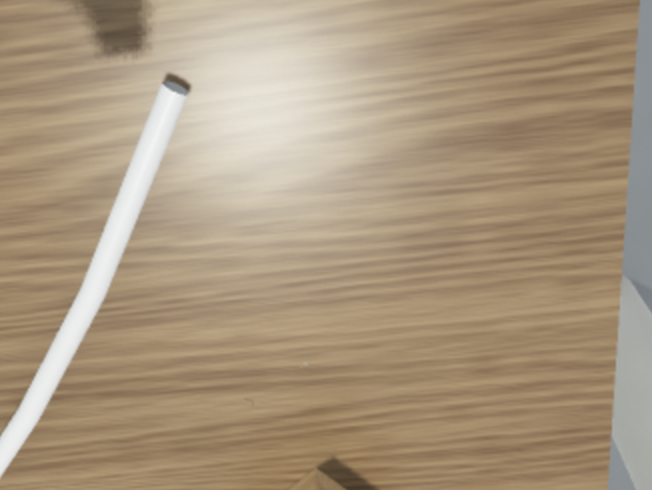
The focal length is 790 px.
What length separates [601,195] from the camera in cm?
18.5

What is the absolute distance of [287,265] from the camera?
195 millimetres

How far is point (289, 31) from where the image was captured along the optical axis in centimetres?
17.2

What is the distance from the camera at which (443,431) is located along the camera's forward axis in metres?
0.216

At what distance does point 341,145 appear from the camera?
18.2 cm

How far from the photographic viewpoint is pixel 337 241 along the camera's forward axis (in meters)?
0.192

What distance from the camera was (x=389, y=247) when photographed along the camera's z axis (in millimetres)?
193

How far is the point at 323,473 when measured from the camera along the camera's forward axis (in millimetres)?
223

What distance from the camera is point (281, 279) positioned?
0.646ft
